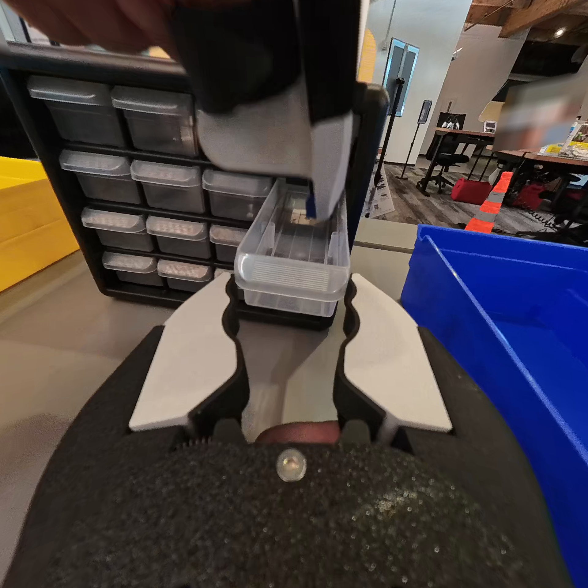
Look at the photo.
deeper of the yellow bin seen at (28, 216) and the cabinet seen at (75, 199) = yellow bin
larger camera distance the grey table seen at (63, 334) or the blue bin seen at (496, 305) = blue bin
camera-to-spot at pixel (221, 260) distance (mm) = 251
